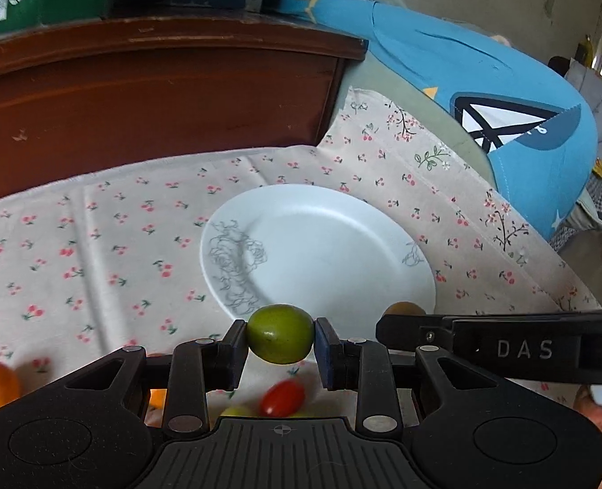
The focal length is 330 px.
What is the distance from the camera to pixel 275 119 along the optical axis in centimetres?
39.0

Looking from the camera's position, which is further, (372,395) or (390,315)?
(390,315)

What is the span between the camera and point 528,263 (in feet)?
0.92

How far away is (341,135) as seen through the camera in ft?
1.39

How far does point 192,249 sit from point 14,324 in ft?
0.53

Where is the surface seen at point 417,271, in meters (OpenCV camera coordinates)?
(0.107, 0.025, 0.292)

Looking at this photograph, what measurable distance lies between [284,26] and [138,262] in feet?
0.88

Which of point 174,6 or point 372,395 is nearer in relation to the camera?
point 372,395

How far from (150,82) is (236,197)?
14.5 cm

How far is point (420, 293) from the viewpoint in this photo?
27.3 centimetres

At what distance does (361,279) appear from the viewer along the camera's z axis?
0.28 metres

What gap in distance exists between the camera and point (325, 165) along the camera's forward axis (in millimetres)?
420

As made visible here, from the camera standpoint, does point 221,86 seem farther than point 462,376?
Yes

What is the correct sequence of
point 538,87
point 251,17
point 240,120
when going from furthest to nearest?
1. point 240,120
2. point 251,17
3. point 538,87

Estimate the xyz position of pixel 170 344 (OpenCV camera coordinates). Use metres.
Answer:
(-0.085, 0.066, 0.200)

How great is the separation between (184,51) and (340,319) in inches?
10.98

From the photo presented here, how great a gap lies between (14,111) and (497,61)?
1.496 ft

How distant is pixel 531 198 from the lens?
0.26 metres

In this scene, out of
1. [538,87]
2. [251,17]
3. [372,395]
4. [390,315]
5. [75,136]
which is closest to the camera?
[372,395]

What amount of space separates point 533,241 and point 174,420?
0.33 meters

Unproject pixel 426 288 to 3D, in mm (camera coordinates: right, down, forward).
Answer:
(111, 38, 277)

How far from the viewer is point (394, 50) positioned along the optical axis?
0.33 m

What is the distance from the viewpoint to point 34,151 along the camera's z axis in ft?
0.77
